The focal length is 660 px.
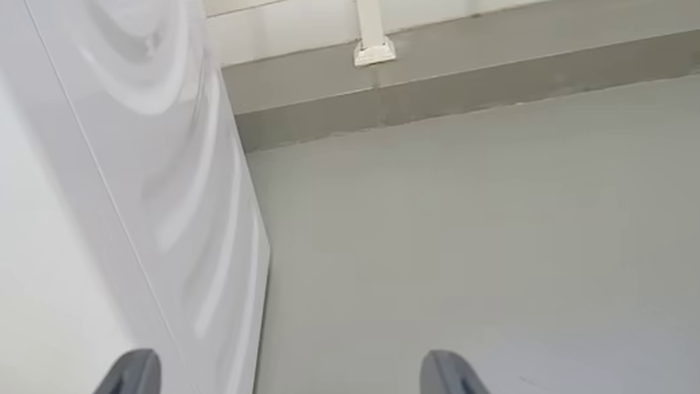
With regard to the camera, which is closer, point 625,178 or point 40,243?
point 40,243

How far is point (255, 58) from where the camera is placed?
1.12 meters

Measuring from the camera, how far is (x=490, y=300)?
0.71 meters

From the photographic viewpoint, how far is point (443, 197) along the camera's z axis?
89.0 cm

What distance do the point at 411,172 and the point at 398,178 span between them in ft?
0.08

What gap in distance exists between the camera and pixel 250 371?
24.64 inches

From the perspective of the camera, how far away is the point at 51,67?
334 mm

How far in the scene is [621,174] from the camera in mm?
861

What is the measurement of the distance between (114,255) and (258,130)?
648 mm

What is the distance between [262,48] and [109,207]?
2.562 ft

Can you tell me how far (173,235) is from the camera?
47.3 centimetres

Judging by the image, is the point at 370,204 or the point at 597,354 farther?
the point at 370,204

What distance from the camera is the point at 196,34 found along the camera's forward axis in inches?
24.04

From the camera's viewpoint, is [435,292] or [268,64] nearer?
[435,292]

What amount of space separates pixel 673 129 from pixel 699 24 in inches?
7.29

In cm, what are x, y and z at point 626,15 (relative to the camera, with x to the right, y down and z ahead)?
(41.6, -27.2, 108.2)

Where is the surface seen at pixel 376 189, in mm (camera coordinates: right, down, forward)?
(35, -8, 932)

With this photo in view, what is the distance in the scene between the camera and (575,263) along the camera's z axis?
736 millimetres

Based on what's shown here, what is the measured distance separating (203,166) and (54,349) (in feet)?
0.76

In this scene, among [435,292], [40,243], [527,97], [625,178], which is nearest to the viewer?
[40,243]

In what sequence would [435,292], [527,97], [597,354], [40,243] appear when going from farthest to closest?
[527,97] > [435,292] > [597,354] > [40,243]

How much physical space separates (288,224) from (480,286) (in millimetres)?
287

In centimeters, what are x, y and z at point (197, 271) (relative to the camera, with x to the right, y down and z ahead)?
(-12.3, 6.0, 51.8)
